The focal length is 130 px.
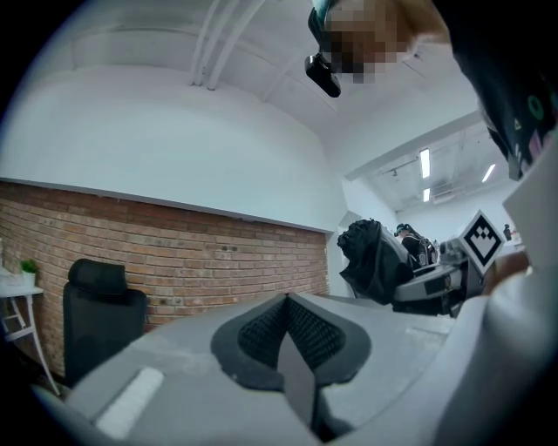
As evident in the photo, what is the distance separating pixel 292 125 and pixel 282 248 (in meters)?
1.556

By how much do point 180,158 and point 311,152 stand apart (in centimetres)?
144.5

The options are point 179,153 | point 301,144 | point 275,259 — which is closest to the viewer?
point 179,153

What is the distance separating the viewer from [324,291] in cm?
133.9

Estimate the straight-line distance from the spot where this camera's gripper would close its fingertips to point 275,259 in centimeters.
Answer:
100.5

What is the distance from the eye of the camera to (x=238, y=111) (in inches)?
40.12

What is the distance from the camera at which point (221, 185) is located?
2.604 feet

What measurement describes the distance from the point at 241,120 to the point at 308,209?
105.7 centimetres

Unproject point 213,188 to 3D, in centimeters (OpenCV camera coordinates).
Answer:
(-42.6, -23.1, 75.9)

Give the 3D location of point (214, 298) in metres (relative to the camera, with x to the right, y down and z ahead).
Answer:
(-0.445, 0.490, 0.757)

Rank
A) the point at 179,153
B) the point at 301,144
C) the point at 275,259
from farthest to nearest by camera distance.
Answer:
the point at 301,144 > the point at 275,259 > the point at 179,153

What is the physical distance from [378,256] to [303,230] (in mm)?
1165

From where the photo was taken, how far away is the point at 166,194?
596 mm

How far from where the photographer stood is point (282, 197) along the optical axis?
1064 millimetres

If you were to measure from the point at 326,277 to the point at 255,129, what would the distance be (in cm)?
172.6

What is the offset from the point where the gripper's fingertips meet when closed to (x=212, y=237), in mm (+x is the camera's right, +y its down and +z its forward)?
(-479, 31, 734)

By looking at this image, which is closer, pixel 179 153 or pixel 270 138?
pixel 179 153

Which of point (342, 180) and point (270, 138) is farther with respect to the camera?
point (342, 180)

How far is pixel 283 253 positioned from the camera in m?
1.149

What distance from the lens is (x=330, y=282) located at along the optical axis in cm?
137.0

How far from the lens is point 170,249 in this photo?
674 millimetres

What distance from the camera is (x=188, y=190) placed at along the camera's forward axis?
26.52 inches

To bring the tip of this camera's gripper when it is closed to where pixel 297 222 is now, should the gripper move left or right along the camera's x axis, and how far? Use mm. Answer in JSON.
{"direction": "right", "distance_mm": 134}

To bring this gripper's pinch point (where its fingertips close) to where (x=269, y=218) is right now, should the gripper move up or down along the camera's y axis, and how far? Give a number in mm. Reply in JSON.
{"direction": "up", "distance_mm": 104}

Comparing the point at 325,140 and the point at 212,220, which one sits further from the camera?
the point at 325,140

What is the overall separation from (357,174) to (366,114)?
0.807m

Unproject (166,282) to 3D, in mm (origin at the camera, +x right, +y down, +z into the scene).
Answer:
(-697, 353, 618)
